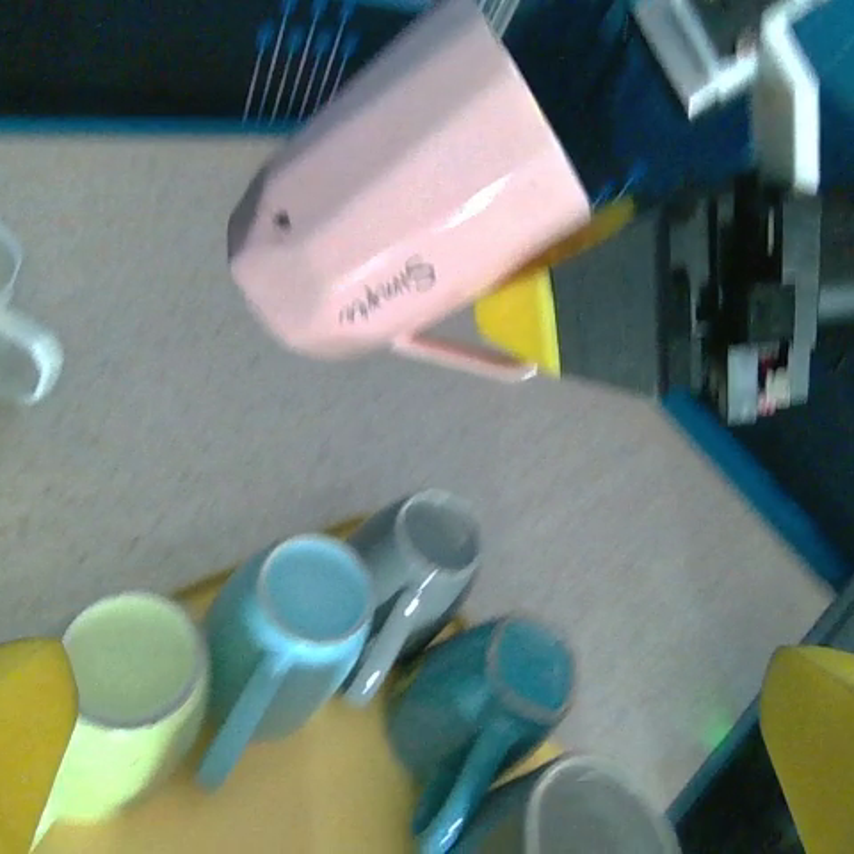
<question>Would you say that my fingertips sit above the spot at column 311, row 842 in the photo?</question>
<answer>Yes.</answer>
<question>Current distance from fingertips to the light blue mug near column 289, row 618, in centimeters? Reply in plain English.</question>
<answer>The fingertips are 22.7 centimetres from the light blue mug near column 289, row 618.</answer>
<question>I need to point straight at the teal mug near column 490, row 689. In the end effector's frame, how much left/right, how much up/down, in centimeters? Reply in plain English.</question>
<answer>In the gripper's frame, pointing the fingers straight at the teal mug near column 490, row 689 calls for a shift of 3.6 centimetres right and 18.9 centimetres down.</answer>
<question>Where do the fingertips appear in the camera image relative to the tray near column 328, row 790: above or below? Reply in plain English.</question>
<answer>In the camera image, the fingertips are above the tray near column 328, row 790.</answer>
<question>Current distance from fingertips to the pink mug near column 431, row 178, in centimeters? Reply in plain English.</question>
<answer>The fingertips are 15.0 centimetres from the pink mug near column 431, row 178.</answer>
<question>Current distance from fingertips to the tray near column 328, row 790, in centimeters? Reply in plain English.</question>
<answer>The fingertips are 32.0 centimetres from the tray near column 328, row 790.</answer>
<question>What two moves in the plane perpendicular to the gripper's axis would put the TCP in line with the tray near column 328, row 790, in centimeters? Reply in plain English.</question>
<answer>The in-plane displacement from the gripper axis to the tray near column 328, row 790 amounts to 4.6 centimetres left and 26.7 centimetres down.</answer>
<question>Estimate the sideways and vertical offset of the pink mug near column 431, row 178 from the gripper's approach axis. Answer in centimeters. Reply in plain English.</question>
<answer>To line the gripper up with the pink mug near column 431, row 178 in its own frame, it should move 0.4 centimetres right and 4.6 centimetres up.</answer>
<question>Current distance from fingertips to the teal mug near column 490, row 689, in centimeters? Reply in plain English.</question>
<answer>The fingertips are 25.7 centimetres from the teal mug near column 490, row 689.</answer>
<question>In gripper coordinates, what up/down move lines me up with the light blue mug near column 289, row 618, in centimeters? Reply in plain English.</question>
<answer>The gripper's vertical error to the light blue mug near column 289, row 618, expressed in its own frame, is 14.3 centimetres down.</answer>
